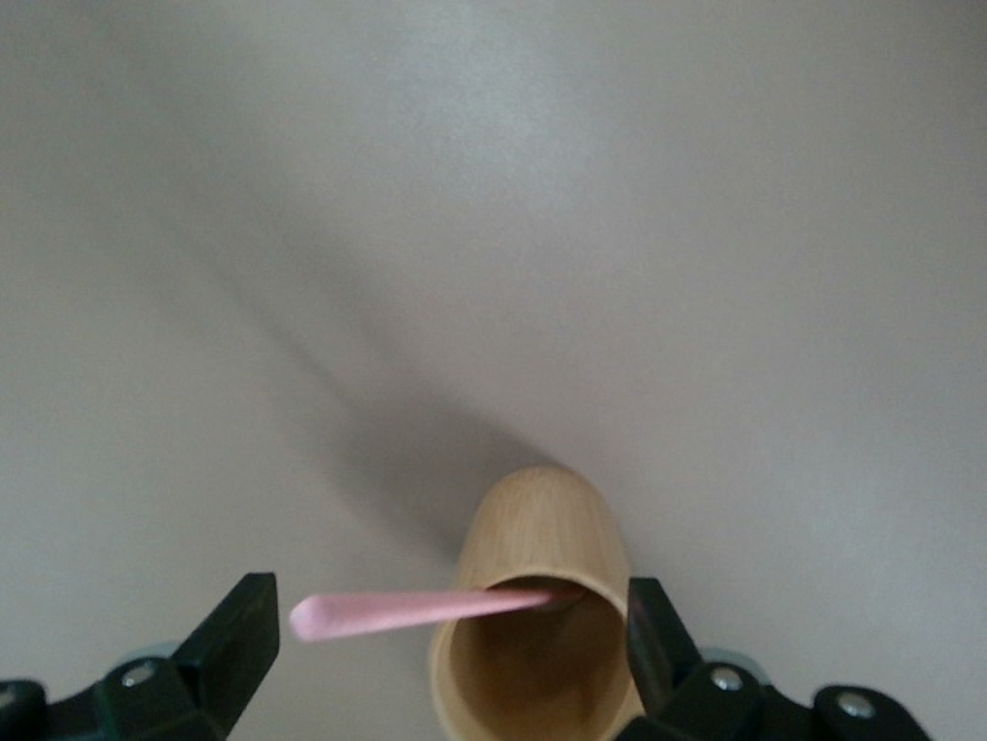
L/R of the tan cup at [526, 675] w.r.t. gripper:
right
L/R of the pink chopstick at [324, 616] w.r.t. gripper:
left
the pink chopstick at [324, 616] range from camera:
121mm
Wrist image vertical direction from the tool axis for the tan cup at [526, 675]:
down
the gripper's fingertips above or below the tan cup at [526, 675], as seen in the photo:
above
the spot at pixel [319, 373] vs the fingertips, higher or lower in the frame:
higher
